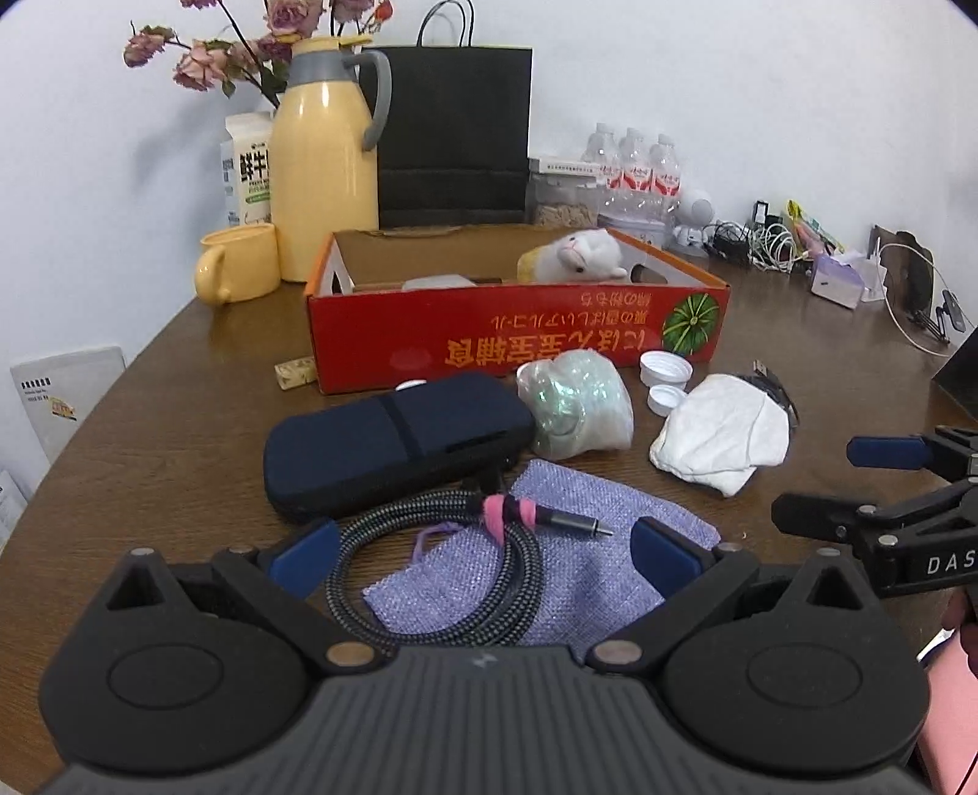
(1) In a horizontally flipped, selfie-style version of this photo, is the yellow thermos on the left or right? Return JSON.
Solution: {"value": "right"}
(2) Relative to the yellow mug, is the camera's pointing error a rightward one? Return JSON.
Solution: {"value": "yes"}
(3) If the white cloth at (722, 441) were pushed a little toward the right edge of the frame, would it get farther from the centre? Return JSON.
Solution: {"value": "yes"}
(4) Seen from the camera, does reaching the purple pouch from its right put the hand between the yellow mug and the purple pouch? Return JSON.
Solution: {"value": "no"}
